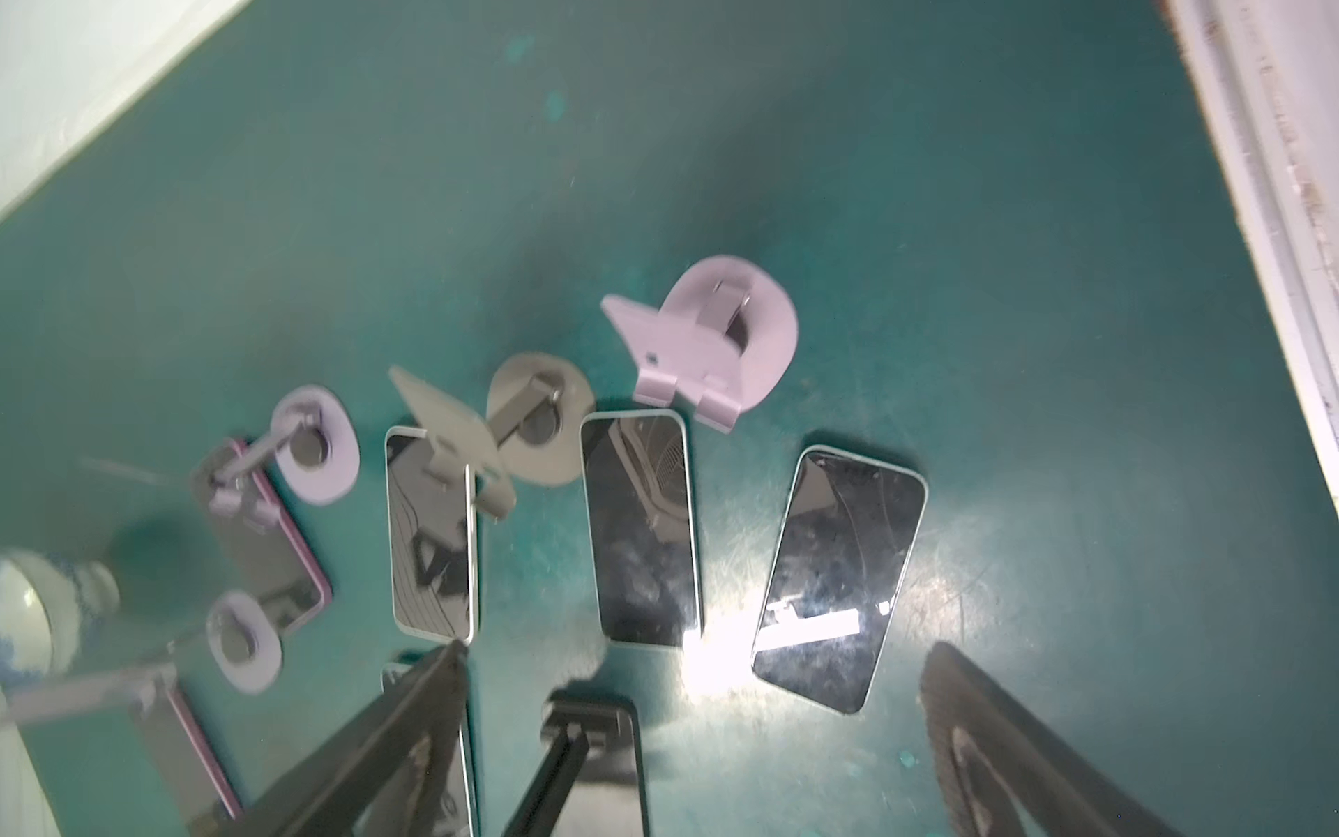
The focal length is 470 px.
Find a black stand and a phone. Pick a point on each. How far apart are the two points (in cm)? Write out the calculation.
Black stand: at (593, 738), depth: about 31.4 cm
Phone: at (840, 572), depth: about 28.1 cm
Gap in the image plane: about 19.2 cm
Depth gap = 31.4 - 28.1 = 3.3 cm
Distance = sqrt(gap in the image plane^2 + depth gap^2) = sqrt(19.2^2 + 3.3^2) = 19.5 cm
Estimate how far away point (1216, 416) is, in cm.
23.2
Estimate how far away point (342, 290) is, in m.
0.361
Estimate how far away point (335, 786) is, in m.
0.066
